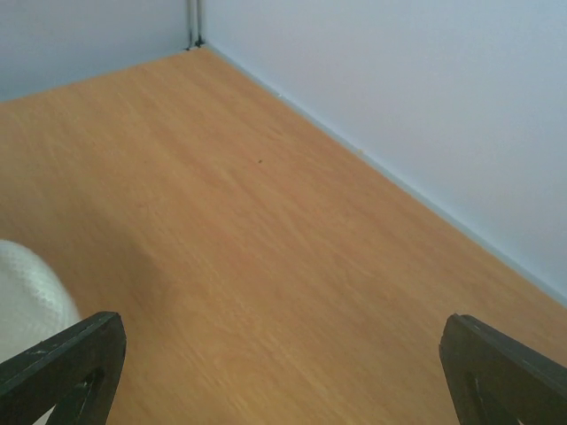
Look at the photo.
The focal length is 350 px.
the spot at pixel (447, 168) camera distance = 49.8 centimeters
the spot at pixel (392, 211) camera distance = 50.1 centimeters
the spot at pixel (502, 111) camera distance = 41.2 centimeters
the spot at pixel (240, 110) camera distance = 61.5 centimeters
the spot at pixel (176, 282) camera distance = 39.6 centimeters
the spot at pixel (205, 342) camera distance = 35.7 centimeters
